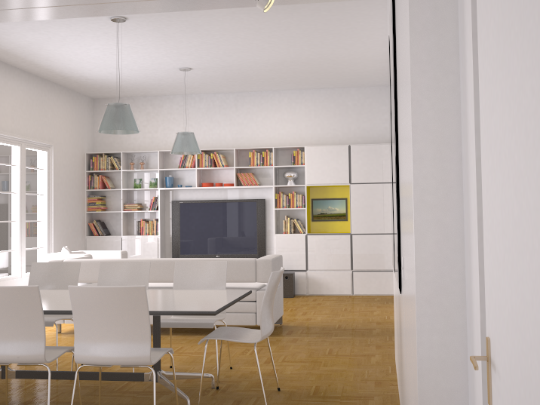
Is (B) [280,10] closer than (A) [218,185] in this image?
Yes

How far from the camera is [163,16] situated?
725 cm

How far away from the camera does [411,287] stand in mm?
2509

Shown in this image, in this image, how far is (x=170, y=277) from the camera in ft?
24.7

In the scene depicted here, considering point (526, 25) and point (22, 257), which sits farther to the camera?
point (22, 257)

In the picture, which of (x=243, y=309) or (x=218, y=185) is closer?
(x=243, y=309)

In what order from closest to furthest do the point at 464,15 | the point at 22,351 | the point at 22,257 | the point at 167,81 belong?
the point at 464,15, the point at 22,351, the point at 22,257, the point at 167,81

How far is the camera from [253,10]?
704 cm

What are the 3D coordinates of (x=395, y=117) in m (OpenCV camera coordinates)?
(0.73, -0.49, 3.84)

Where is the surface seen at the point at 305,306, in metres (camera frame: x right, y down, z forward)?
(0.51, 1.51, 9.73)

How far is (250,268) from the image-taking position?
7.37 meters

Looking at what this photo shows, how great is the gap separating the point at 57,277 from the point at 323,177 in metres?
5.81

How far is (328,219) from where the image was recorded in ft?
37.2

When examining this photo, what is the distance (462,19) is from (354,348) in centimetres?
496

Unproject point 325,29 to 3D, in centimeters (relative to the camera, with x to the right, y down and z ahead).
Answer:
(65, -204, 779)

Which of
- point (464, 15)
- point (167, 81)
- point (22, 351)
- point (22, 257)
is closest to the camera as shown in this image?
point (464, 15)

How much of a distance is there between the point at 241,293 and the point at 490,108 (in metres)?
3.86

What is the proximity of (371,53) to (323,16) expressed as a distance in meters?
1.91

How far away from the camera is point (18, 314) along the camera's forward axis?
4.04 m

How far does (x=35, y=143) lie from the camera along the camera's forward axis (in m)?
10.1

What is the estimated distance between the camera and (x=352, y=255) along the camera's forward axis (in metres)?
11.0

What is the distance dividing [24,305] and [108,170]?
314 inches

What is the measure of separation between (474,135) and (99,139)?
11089mm
